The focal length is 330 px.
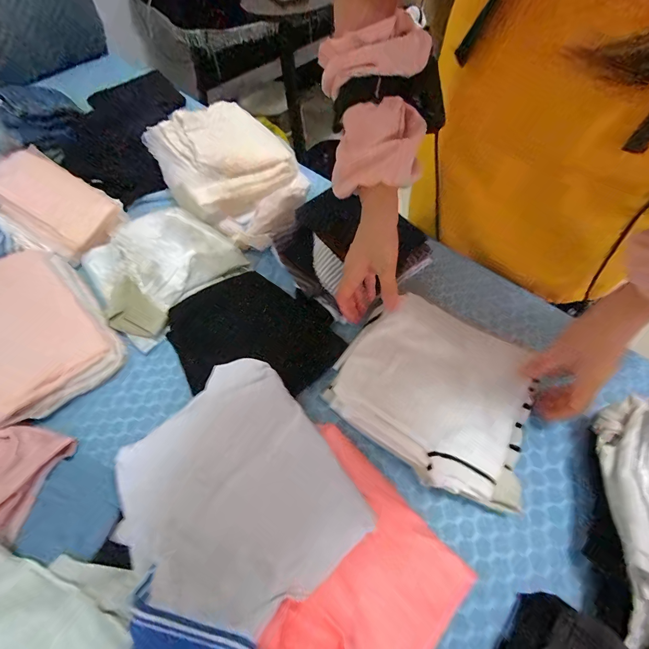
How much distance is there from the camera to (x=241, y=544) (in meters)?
0.334

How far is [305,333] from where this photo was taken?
0.506 m

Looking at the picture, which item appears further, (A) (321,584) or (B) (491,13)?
(B) (491,13)

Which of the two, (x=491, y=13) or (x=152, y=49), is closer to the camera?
(x=491, y=13)

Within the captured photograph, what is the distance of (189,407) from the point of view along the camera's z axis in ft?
1.393

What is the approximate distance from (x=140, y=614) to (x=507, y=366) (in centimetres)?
45.4

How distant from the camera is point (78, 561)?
1.080 ft

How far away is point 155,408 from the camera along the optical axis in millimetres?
453

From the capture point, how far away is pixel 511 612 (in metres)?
0.325

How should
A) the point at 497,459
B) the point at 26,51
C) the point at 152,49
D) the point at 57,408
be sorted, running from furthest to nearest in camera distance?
the point at 152,49 > the point at 26,51 > the point at 57,408 > the point at 497,459

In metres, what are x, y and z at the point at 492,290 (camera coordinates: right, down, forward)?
(0.263, -0.053, 0.516)

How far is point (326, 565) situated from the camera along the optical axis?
1.068 ft

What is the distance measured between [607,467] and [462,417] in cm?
14.1

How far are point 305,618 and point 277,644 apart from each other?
1.16 inches

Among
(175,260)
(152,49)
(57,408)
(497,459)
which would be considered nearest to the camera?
(497,459)

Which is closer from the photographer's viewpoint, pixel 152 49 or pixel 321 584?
pixel 321 584

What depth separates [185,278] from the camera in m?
0.527

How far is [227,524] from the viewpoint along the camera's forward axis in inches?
13.60

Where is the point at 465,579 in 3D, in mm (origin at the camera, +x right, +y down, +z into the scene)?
(141, 254, 328)

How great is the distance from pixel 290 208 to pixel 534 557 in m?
0.582

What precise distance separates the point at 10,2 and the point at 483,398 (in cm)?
153.7

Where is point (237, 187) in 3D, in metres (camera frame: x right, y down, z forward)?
(-0.152, -0.240, 0.576)

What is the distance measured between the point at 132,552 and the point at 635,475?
1.654ft
